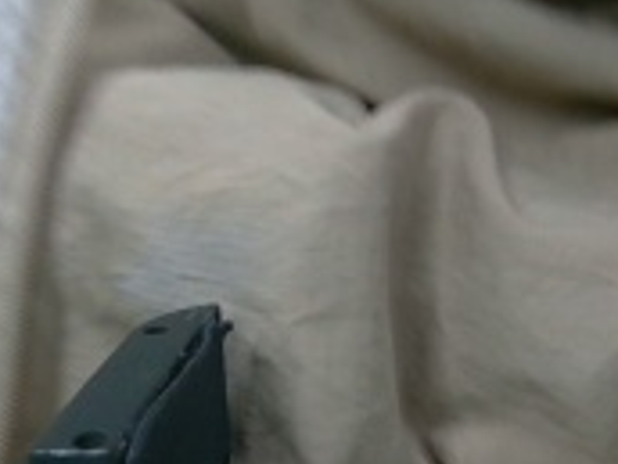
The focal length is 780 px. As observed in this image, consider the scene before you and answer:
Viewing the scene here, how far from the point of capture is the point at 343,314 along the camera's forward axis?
0.302 ft

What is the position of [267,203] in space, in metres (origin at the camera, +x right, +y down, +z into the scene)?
(-0.005, -0.003, 0.096)

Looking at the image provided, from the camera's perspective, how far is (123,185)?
10.1 cm

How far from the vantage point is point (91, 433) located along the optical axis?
0.068 metres

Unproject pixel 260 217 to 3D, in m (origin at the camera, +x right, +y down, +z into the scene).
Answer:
(-0.006, -0.002, 0.096)

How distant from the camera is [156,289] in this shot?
98 millimetres

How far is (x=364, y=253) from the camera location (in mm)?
94

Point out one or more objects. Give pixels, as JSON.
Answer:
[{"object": "cloth", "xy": [436, 199]}]

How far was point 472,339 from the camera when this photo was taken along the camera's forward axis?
0.315ft

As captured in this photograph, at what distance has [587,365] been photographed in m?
0.091

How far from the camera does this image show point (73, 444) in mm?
67
